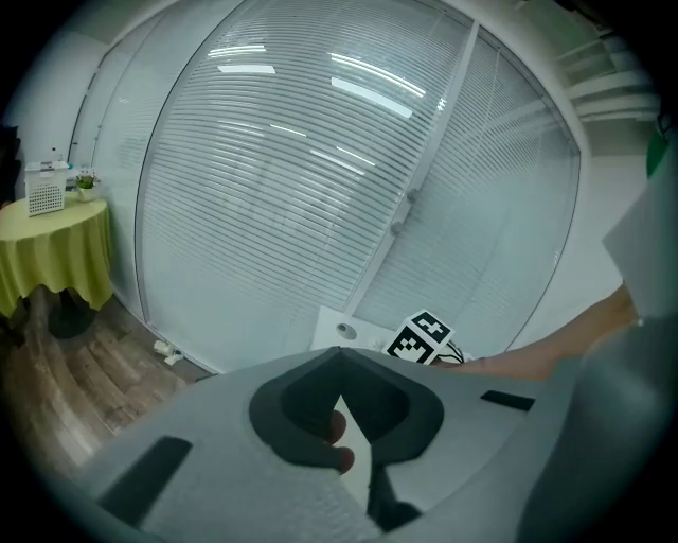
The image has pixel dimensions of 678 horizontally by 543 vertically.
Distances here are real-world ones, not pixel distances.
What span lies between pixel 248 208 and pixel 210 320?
1.693 feet

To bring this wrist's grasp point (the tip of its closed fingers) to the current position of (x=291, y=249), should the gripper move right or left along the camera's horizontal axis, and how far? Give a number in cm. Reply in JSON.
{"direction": "left", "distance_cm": 15.5}

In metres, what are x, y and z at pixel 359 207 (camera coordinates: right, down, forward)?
(0.056, -0.178, 0.434)

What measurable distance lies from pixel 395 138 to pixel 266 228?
18.27 inches

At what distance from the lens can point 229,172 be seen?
39.0 cm

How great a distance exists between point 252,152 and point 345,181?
29.5 cm

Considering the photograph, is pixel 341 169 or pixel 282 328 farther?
pixel 282 328

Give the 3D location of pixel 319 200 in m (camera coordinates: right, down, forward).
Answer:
(-0.058, -0.195, 0.429)

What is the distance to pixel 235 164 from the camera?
38.4cm

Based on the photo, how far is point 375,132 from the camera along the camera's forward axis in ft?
1.182

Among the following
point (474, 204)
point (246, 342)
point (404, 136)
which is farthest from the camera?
point (246, 342)

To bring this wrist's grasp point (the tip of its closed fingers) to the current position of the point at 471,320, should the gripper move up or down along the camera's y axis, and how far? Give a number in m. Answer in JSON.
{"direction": "down", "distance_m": 0.176}

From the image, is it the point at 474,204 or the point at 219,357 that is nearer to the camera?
the point at 474,204

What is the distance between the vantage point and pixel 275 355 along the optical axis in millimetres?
620

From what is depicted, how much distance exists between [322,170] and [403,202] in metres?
0.243

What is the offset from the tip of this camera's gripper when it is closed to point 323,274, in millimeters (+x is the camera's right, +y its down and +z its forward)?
(-59, -40, 390)

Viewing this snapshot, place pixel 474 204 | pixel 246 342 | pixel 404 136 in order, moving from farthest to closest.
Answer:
pixel 246 342
pixel 474 204
pixel 404 136

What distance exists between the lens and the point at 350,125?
0.355 m

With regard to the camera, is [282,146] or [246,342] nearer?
[282,146]

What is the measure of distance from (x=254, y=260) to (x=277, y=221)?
0.497 feet

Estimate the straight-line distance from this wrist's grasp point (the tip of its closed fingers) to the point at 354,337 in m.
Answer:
0.366

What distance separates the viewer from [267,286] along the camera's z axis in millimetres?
515

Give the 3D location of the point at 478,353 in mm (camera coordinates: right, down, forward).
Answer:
(769, 466, 663)

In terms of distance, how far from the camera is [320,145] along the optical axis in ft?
1.232

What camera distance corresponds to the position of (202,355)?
0.640m

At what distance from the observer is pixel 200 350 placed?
0.629 metres

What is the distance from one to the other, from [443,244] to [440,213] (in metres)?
0.104
